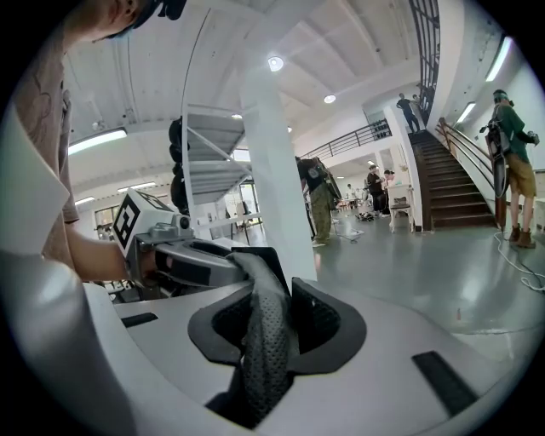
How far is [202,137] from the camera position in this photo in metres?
0.686

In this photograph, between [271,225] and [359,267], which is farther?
[359,267]

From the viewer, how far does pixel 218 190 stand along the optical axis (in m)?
1.593

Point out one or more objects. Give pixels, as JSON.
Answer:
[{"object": "strap", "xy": [268, 341]}]

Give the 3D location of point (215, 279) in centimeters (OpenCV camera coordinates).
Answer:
(-5.5, 5.5, 10.0)

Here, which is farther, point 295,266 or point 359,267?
point 359,267

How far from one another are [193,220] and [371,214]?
412.8cm

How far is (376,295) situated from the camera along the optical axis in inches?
28.16

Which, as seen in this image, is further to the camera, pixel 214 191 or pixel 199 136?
pixel 214 191

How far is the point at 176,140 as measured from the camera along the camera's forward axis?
0.610 m

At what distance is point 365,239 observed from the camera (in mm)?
1816

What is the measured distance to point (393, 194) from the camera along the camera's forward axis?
1861 millimetres

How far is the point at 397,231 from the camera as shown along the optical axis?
5.657 feet

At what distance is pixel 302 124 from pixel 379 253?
7.945m

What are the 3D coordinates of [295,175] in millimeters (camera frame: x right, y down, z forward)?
(114, -285, 848)

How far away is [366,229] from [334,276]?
1.703 m

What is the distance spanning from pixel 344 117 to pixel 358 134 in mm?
1232

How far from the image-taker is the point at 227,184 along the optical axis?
1.447 m
